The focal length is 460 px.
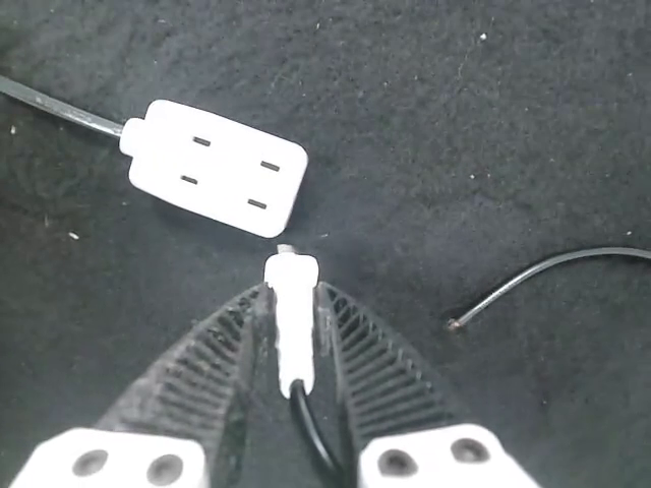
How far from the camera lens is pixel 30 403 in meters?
0.165

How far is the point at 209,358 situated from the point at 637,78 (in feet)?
0.531

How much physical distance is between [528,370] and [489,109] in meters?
0.093

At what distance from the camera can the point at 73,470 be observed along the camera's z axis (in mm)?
70

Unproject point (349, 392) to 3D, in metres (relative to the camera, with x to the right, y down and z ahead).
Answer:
(0.006, 0.030, 0.090)

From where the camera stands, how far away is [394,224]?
6.23 inches

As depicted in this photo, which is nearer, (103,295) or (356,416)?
(356,416)

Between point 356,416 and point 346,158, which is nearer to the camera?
point 356,416

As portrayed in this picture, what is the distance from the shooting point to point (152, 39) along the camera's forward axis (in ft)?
0.490

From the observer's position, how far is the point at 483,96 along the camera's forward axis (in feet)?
0.505

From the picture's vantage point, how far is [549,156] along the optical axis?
15.7 centimetres

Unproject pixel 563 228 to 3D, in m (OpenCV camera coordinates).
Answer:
(0.084, -0.003, 0.160)

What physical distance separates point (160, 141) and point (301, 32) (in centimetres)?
5.8

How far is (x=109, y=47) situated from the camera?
150mm

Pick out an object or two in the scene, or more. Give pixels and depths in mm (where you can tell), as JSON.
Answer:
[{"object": "white two-prong plug", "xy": [293, 329]}, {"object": "white outlet socket", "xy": [216, 182], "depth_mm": 139}]

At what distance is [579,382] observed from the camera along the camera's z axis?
0.167m

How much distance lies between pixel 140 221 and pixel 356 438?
11.0cm

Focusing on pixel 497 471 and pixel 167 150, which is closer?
pixel 497 471
